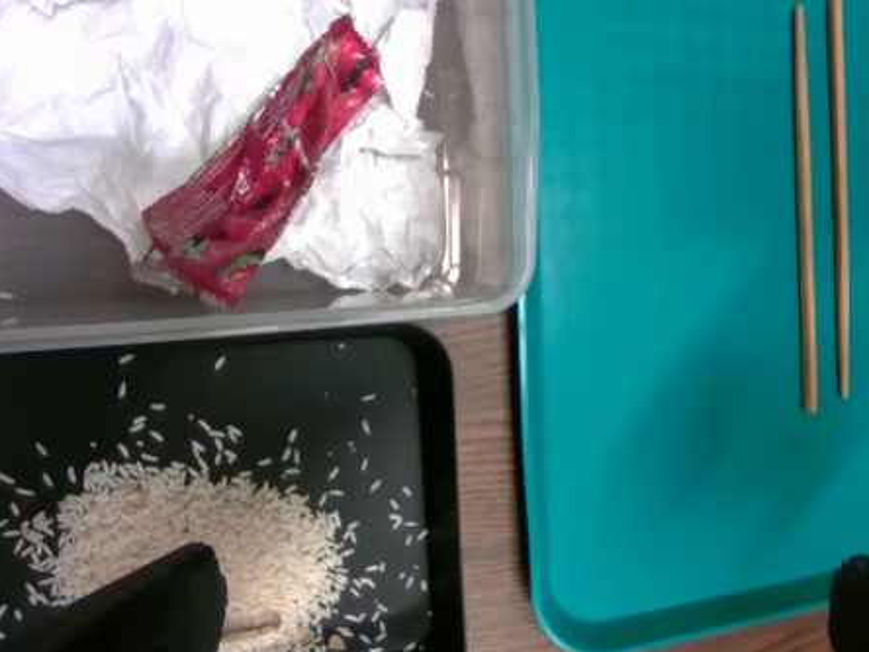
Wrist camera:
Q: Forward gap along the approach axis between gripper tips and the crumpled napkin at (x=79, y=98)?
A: ~20.1 cm
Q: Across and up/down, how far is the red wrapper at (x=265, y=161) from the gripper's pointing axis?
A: 10.5 cm left; 3.1 cm up
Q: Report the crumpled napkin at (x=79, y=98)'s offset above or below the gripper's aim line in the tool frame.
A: 5.3 cm up
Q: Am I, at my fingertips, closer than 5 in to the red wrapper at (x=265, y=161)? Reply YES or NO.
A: NO
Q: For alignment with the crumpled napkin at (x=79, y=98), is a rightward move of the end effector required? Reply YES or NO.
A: NO
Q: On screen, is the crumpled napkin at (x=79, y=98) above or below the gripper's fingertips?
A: above
